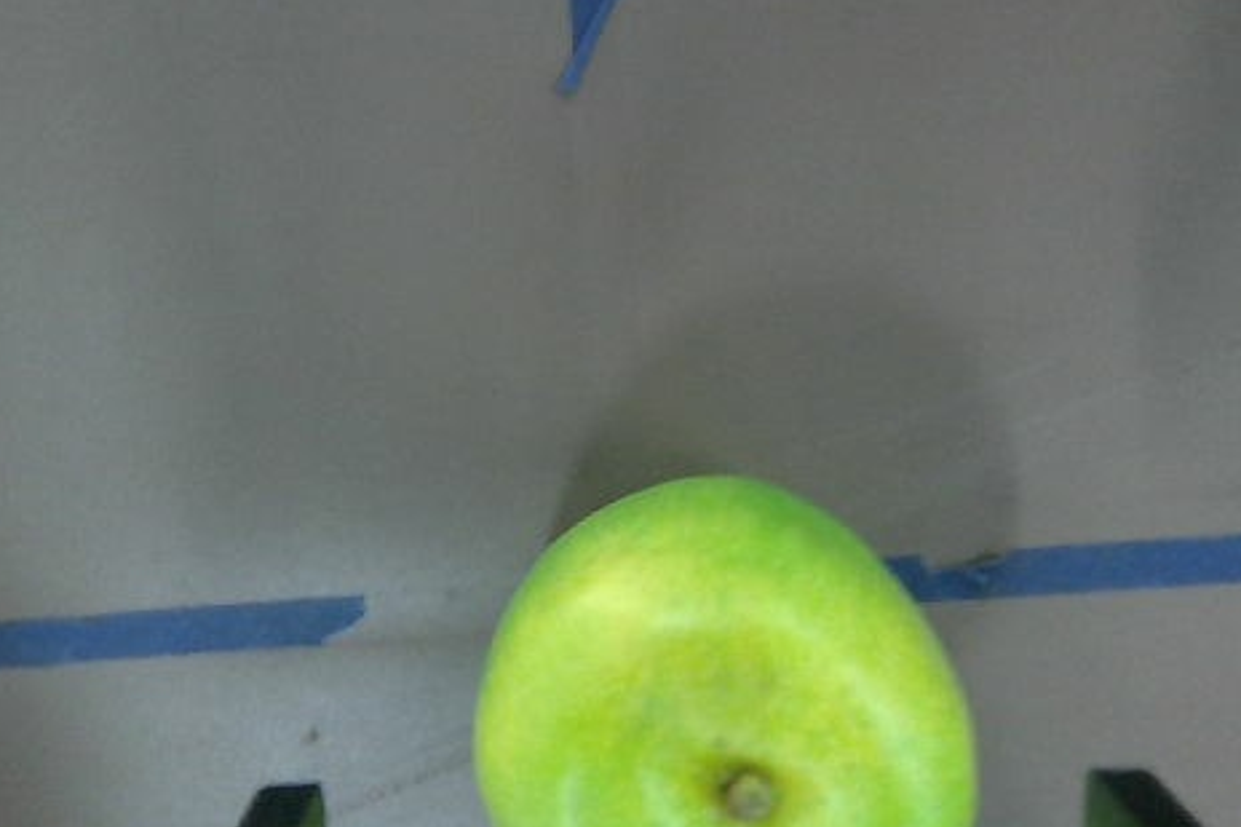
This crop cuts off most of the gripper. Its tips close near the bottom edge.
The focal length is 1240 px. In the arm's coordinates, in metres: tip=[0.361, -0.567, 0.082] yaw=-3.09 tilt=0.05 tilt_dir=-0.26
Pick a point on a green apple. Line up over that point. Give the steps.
Green apple: pixel (726, 731)
Where the gripper would land: (691, 714)
Offset right in the picture ≈ 0.006 m
Offset up in the picture ≈ -0.003 m
Picture right, in the arm's axes = (cos(yaw), sin(yaw)) = (cos(-3.09), sin(-3.09)) = (-0.999, -0.052)
Picture up, in the arm's axes = (-sin(yaw), cos(yaw)) = (0.052, -0.999)
Move = offset right × picture right + offset up × picture up = 0.006 × (-0.999, -0.052) + (-0.003) × (0.052, -0.999) = (-0.006, 0.003) m
New position = tip + move = (0.361, -0.567) + (-0.006, 0.003) = (0.355, -0.564) m
Length of the move = √((-0.006)² + 0.003²) = 0.007 m
Lined up before the move (within 0.02 m)? 0.007 < 0.02, so yes
